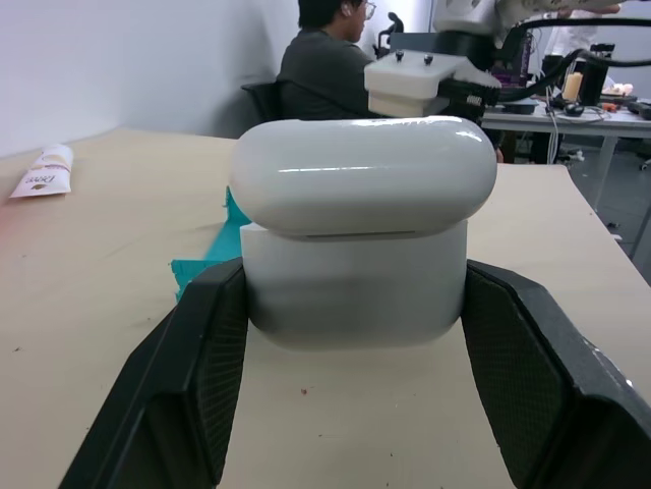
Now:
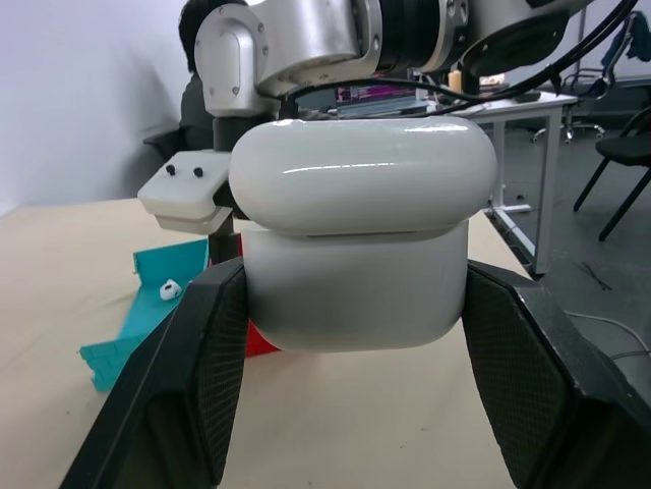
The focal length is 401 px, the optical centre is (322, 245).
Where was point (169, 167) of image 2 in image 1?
moved
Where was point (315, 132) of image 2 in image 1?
on the gripper
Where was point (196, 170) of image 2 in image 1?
moved
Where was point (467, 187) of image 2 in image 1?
moved
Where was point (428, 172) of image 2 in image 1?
moved
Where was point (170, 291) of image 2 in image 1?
hidden
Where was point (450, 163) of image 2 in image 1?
moved
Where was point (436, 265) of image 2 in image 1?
moved
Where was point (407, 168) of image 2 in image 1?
moved
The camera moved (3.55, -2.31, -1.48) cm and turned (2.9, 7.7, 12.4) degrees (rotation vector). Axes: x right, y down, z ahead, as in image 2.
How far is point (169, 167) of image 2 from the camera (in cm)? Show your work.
Match in image 1: it moved, so can't triangulate
Estimated depth ≈ 25.3 cm
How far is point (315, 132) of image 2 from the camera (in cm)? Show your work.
Match in image 1: it moves with the camera, so can't triangulate
Estimated depth ≈ 8.2 cm
